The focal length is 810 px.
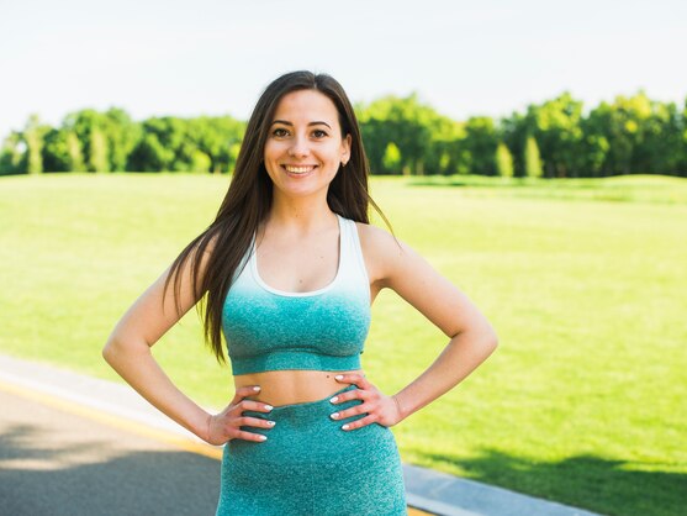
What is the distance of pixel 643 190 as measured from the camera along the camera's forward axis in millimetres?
50333

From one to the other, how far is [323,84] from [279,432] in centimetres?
94

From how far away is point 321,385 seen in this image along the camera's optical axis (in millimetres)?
2076

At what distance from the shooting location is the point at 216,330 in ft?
7.69

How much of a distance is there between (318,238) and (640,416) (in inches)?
241

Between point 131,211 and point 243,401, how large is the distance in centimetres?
2648

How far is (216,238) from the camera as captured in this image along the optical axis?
88.2 inches

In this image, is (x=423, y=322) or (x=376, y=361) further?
(x=423, y=322)

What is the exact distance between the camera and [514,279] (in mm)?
16164

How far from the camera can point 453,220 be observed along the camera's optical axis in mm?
27991

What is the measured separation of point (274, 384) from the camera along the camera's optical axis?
6.82ft

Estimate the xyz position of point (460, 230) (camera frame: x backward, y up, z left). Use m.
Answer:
(-25.93, 0.89, -3.75)

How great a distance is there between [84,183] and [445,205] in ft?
55.7

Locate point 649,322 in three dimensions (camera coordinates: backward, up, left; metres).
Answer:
(-12.18, -0.97, -4.59)

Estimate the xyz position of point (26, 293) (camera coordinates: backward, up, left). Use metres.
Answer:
(-13.80, -0.60, 5.39)

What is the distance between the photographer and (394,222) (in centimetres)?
2753

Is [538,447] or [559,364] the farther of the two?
[559,364]

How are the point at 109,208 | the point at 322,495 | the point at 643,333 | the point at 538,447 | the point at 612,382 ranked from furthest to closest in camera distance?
the point at 109,208, the point at 643,333, the point at 612,382, the point at 538,447, the point at 322,495

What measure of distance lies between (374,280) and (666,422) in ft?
19.3

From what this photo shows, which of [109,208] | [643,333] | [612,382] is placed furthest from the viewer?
[109,208]

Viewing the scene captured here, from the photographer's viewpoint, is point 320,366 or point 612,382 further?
point 612,382

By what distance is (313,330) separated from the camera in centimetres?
203

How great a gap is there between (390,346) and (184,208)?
20.0 m
